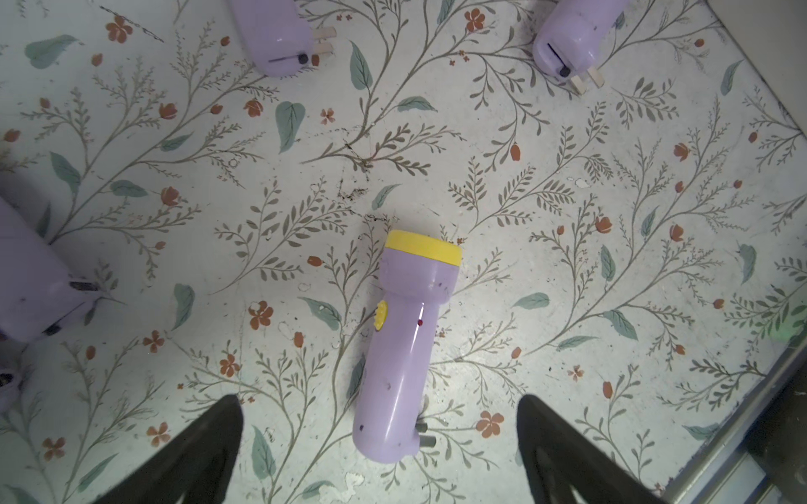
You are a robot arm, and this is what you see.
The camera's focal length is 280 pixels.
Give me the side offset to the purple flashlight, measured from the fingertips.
10 millimetres right.
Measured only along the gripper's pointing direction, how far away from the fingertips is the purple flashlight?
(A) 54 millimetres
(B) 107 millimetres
A
